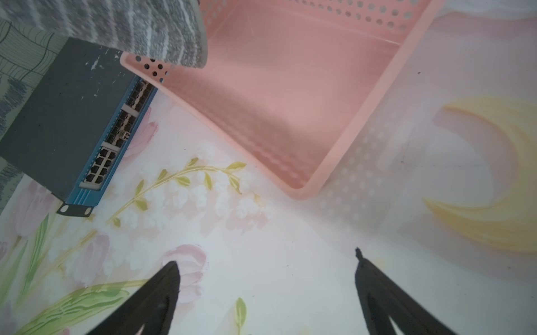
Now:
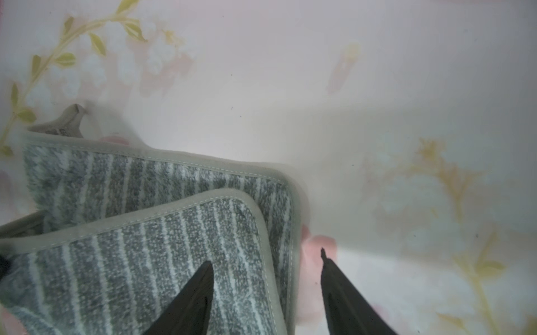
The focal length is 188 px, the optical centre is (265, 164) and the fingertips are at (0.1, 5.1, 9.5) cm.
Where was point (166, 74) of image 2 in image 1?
[247, 220]
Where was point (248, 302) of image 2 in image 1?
out of view
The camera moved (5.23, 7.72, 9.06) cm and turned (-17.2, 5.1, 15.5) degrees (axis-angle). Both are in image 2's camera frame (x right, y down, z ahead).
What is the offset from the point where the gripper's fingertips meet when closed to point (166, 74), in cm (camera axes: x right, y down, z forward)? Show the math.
In image 1: (247, 220)
Lens distortion: small, but non-square pixels can throw off triangulation
Depth ≈ 17.0 cm
Right of the camera ≈ -9.0 cm
Down from the camera ≈ -7.7 cm
From the fingertips = (right, down, depth) - fingertips = (-9.0, -7.7, 17.0) - (0.1, 5.1, 9.5) = (-9.1, -12.8, 7.5) cm
Would the fingertips close on that exact spot? no
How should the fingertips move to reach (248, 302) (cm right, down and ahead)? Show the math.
In image 1: out of view, so can't triangulate
Depth ≈ 14.7 cm
Right of the camera ≈ -1.3 cm
Down from the camera ≈ 10.1 cm
From the fingertips = (right, down, depth) - fingertips = (-1.3, 10.1, 14.7) - (0.1, 5.1, 9.5) = (-1.4, 5.0, 5.2) cm
Would the fingertips close on that exact spot? no
